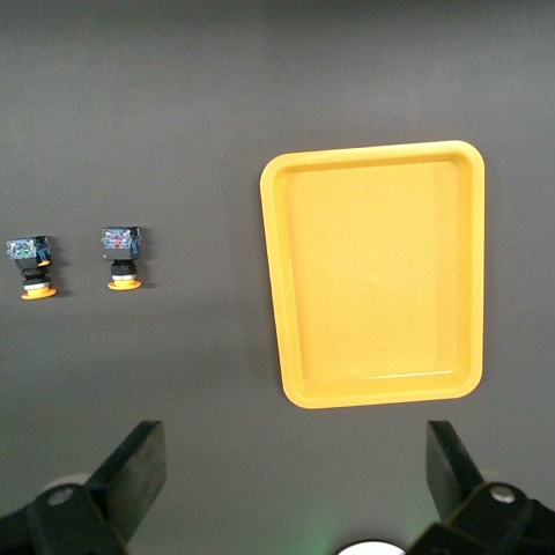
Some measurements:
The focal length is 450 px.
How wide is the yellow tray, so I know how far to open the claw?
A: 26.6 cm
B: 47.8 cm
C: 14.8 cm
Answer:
A
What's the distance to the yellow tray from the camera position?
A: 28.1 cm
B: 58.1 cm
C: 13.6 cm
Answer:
B
